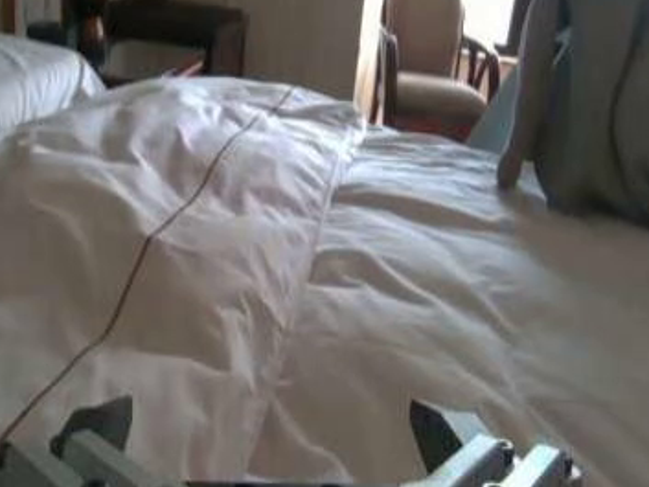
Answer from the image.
the point at column 91, row 245 depth estimate	0.64 metres
the point at column 510, row 19 z distance from camera	4.34 metres
range to the point at column 449, row 212	1.11 metres
dist the point at column 510, row 19 to the point at column 309, row 469	4.23 metres
closer: the point at column 173, row 41 or the point at column 370, row 33	the point at column 173, row 41
the point at column 453, row 92 z-depth	3.35 metres
the point at column 309, row 469 distance to camera	0.54 metres
